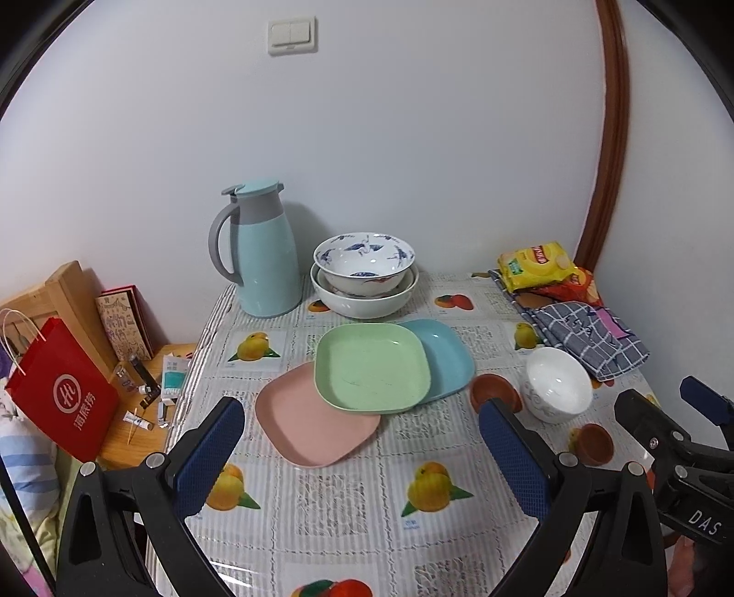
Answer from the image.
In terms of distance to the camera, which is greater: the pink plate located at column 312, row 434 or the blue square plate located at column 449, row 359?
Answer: The blue square plate, by depth.
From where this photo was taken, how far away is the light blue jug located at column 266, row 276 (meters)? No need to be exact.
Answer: The depth is 0.46 m.
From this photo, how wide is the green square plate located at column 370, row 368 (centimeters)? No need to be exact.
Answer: Approximately 15 cm.
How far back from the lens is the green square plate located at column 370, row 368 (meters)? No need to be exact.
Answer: About 0.38 m from the camera.
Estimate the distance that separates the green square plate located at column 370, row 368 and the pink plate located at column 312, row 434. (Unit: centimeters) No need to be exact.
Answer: approx 12 cm
